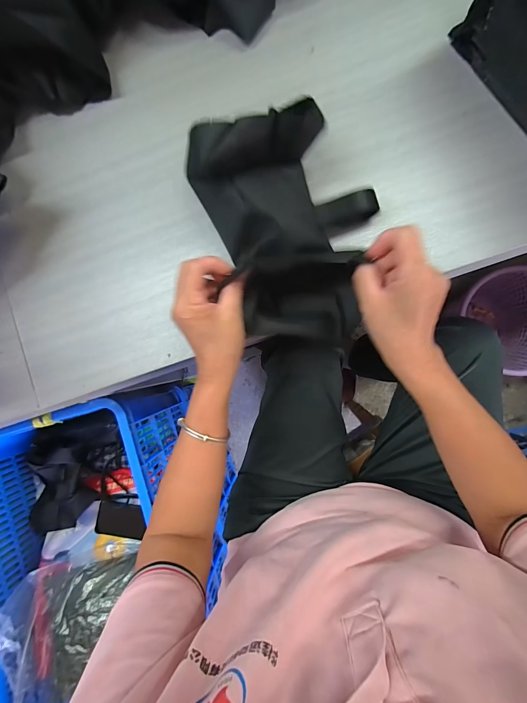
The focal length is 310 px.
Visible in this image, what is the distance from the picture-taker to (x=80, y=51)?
37.4 cm

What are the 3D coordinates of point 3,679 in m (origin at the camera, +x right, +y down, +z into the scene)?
(-0.492, 0.621, 0.589)

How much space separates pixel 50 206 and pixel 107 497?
24.78 inches

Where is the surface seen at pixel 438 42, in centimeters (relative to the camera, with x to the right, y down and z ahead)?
(21.4, -37.8, 38.1)

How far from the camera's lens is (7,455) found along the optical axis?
2.395 feet

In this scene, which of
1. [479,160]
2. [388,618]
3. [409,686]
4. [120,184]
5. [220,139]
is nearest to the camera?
[409,686]

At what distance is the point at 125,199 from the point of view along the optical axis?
16.55 inches

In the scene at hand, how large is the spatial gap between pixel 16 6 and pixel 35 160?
0.153 meters

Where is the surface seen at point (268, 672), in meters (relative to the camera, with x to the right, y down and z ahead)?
(0.003, 0.203, 0.197)

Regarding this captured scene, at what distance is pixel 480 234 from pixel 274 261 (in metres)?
0.258

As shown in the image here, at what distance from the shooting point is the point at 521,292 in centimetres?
86.8

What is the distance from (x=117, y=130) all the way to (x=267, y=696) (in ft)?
1.944

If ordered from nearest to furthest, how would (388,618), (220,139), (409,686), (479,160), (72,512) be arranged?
(409,686)
(388,618)
(220,139)
(479,160)
(72,512)

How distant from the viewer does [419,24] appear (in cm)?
38.3

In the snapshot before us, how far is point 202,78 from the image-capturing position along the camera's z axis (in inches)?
16.30

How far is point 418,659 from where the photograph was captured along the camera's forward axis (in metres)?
0.183

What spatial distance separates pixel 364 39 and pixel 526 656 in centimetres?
60.5

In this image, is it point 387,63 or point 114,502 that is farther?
point 114,502

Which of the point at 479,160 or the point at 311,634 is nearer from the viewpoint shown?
the point at 311,634

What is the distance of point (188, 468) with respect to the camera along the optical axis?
34.2cm

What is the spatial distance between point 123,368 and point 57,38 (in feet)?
1.279

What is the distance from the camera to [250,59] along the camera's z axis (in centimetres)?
40.5
